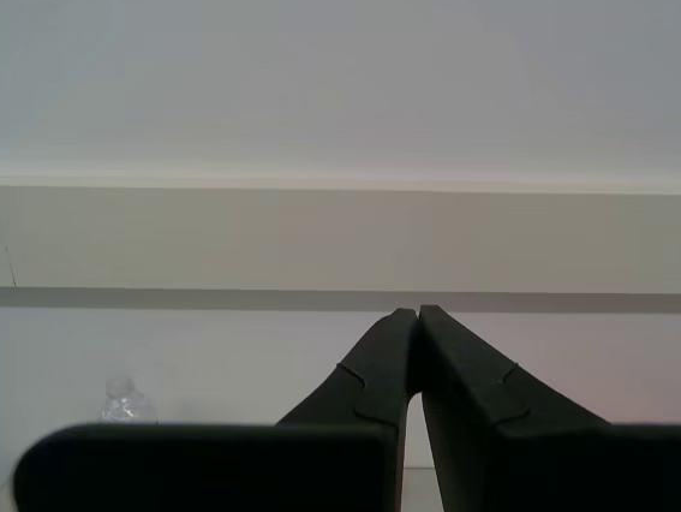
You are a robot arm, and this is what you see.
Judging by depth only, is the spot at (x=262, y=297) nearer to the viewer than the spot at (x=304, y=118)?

No

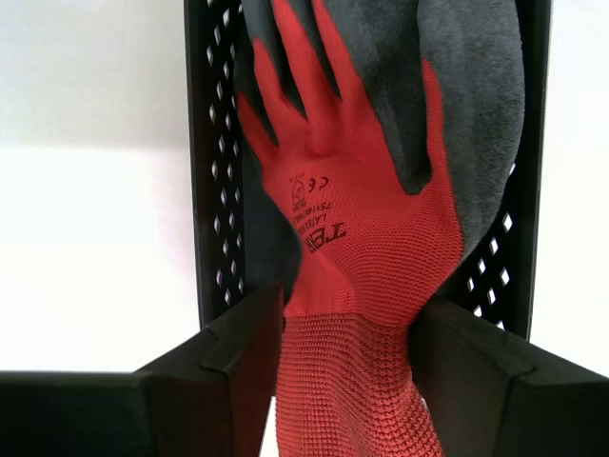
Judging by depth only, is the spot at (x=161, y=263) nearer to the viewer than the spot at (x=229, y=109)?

No

